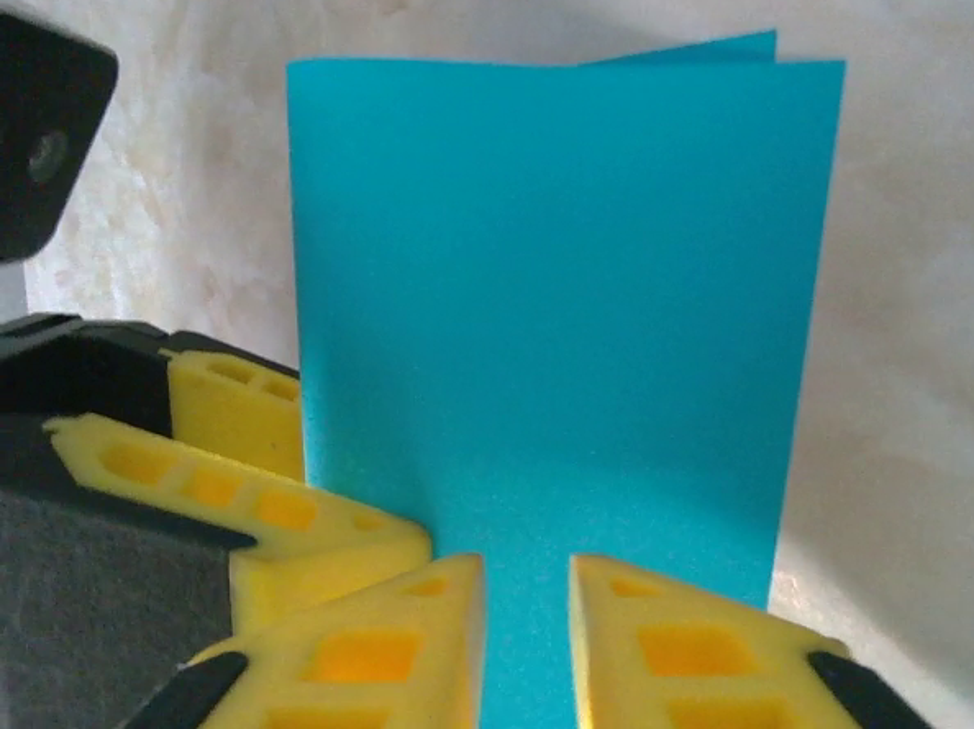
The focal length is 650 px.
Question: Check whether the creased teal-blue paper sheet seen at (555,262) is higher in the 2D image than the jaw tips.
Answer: Yes.

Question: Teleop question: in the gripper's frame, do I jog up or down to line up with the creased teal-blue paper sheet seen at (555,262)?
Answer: In the tool frame, the vertical direction toward the creased teal-blue paper sheet seen at (555,262) is up.

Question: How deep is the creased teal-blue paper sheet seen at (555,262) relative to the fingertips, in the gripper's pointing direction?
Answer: The creased teal-blue paper sheet seen at (555,262) is 1.4 inches ahead.

